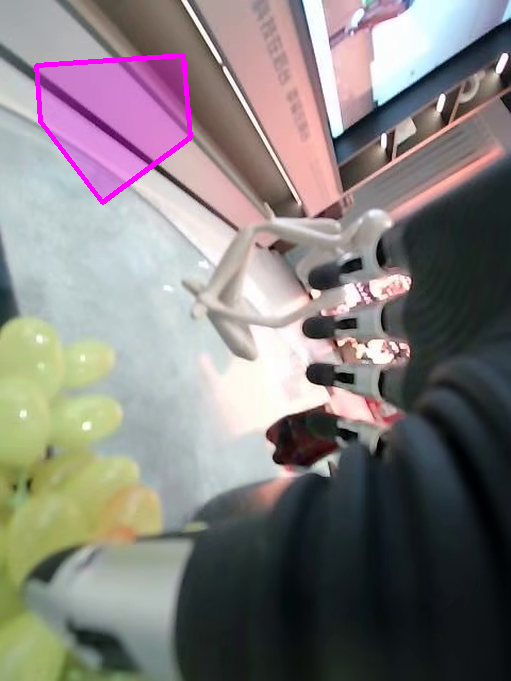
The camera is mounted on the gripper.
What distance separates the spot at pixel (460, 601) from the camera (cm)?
That's 4.0 centimetres.
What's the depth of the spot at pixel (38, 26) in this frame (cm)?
Roughly 88.9 centimetres.
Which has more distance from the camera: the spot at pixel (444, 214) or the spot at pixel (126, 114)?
I'd go with the spot at pixel (126, 114).
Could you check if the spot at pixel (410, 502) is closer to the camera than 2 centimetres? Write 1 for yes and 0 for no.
0
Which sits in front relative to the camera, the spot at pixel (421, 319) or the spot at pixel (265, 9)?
The spot at pixel (421, 319) is nearer.
